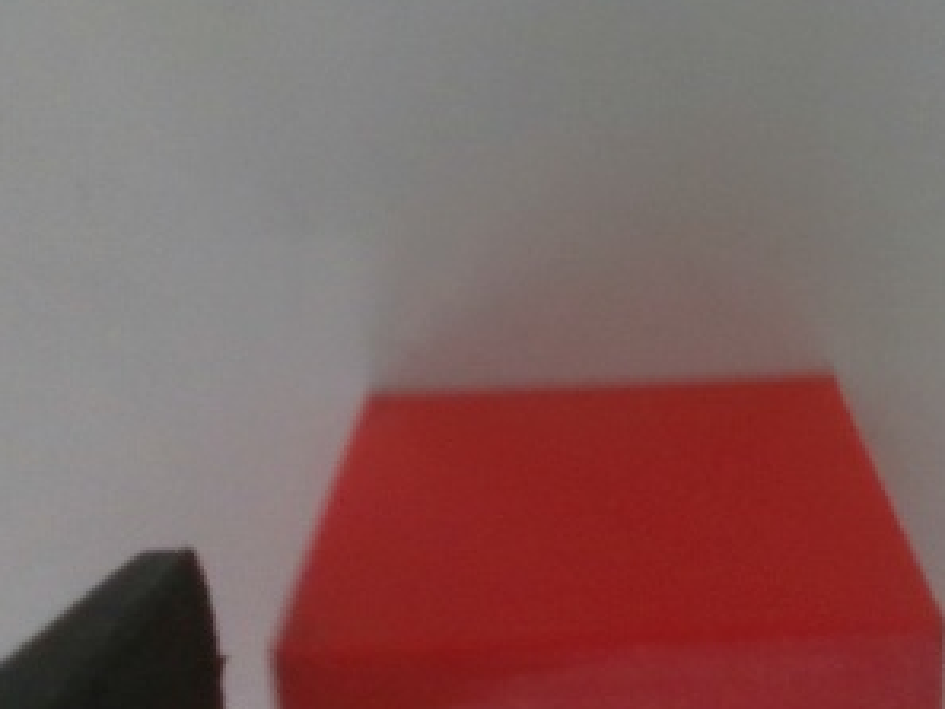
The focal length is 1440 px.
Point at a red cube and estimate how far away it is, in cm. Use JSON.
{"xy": [606, 599], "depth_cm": 11.4}
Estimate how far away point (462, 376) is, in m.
0.154
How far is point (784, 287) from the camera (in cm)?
15.4
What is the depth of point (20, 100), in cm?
14.7
